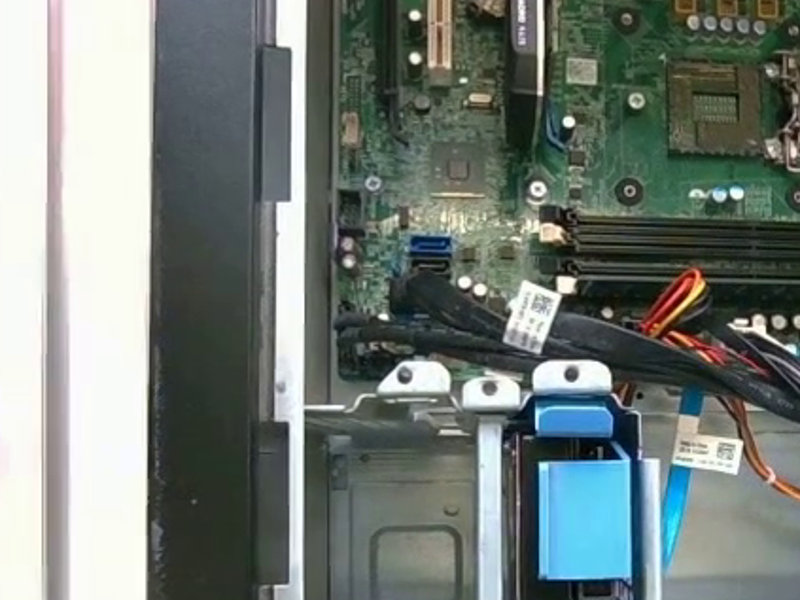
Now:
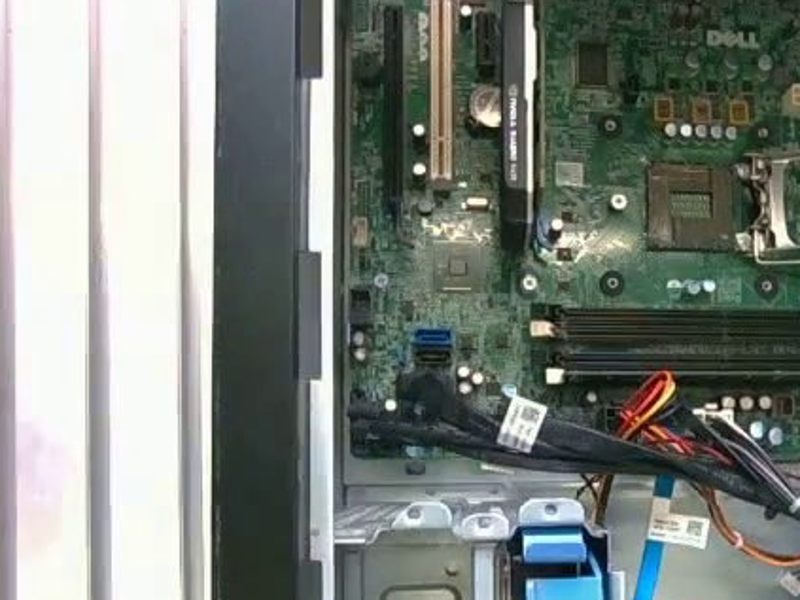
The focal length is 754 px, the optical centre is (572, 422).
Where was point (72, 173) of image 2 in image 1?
[28, 65]
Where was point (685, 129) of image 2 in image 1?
[709, 22]
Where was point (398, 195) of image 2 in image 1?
[391, 88]
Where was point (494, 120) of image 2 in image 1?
[499, 8]
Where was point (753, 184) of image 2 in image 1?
[784, 85]
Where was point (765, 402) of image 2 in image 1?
[799, 321]
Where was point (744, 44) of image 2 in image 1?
out of view
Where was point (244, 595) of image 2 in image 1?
[190, 457]
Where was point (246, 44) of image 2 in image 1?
out of view
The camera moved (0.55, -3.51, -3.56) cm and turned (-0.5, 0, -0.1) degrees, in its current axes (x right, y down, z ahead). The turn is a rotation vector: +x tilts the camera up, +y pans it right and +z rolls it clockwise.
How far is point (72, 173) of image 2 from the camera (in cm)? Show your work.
Same point in image 1: (28, 65)
Lens distortion: too large to triangulate
Estimated depth ~ 33.7 cm
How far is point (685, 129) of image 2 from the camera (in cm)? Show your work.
Same point in image 1: (709, 22)
Lens distortion: small
Without the rotation = (709, 22) rotated by (0.5, 0, 0.1) degrees = (710, 14)
Disparity in y = 14 - 129 = -115 px
Pixels from centre = 14 - 422 = -408 px
Depth = (focal length * move down - pixels from centre * move ahead) / disparity = (754 * (-3.51) - (-408) * (-3.56)) / (-115) = (-2646.54 - 1452.48) / (-115) = -4099.02 / (-115) = 35.6 cm
